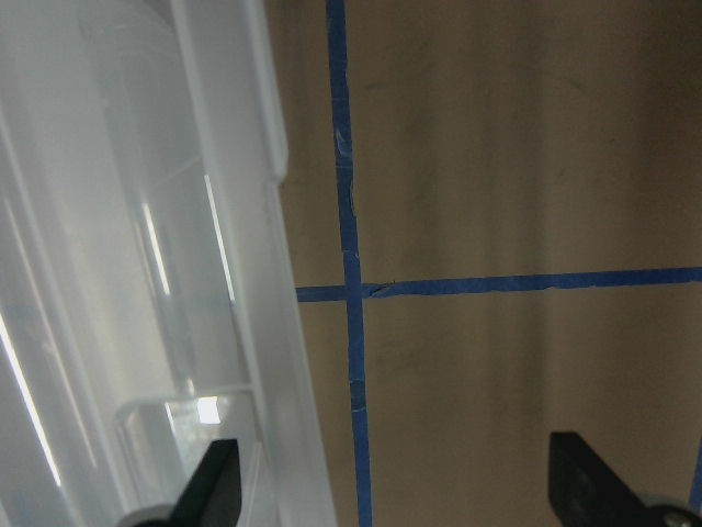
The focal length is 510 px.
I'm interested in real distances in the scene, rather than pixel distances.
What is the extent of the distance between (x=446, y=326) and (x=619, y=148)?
144 mm

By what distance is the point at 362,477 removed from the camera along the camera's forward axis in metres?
0.356

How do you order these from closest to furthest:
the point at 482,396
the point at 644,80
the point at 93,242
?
the point at 644,80 < the point at 93,242 < the point at 482,396

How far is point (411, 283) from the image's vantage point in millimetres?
313

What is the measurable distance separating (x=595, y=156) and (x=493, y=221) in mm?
67

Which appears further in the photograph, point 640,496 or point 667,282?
point 640,496

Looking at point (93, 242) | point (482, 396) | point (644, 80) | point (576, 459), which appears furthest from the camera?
point (482, 396)

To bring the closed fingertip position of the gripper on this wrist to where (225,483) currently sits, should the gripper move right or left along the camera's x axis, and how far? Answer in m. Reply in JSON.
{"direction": "left", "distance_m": 0.044}

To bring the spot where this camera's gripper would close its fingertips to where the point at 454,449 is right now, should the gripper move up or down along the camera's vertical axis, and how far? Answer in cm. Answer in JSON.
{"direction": "down", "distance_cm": 7.1}

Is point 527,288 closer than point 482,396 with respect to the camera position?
Yes

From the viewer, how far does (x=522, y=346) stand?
32.5 centimetres

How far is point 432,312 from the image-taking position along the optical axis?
0.318 metres

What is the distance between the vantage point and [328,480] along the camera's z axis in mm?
357

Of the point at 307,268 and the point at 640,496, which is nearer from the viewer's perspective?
the point at 307,268

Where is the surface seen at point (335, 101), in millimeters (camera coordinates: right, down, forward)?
(-12, -88, 280)

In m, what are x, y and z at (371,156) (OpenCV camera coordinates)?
(0.008, -0.059, 0.289)

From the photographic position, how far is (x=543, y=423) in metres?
0.343

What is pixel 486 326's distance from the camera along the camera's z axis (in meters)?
0.321

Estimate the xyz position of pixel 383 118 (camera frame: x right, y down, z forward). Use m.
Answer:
(0.014, -0.079, 0.283)

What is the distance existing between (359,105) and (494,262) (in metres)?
0.123

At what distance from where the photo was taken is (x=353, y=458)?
0.351 meters

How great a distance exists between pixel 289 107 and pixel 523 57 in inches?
5.13

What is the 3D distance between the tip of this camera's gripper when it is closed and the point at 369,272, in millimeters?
160

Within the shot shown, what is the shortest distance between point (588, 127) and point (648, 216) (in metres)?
0.066

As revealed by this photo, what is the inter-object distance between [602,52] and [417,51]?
10.0 cm

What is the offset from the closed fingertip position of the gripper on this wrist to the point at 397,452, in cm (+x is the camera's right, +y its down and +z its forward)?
(1.7, 7.3, 19.1)

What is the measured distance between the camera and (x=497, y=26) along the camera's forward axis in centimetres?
26.9
